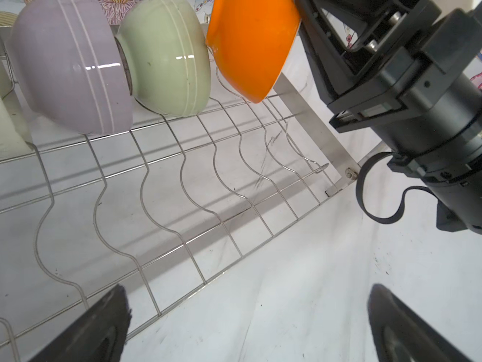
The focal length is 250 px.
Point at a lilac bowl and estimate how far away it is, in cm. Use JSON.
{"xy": [60, 44], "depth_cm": 16.8}
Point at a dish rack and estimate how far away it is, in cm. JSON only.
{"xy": [144, 208], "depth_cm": 25.3}
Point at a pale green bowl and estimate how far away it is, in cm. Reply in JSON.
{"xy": [159, 36], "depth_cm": 20.9}
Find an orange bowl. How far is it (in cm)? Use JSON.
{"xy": [254, 24], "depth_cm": 16.8}
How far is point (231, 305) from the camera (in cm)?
23.7
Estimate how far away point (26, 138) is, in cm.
18.9
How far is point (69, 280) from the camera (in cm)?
20.2
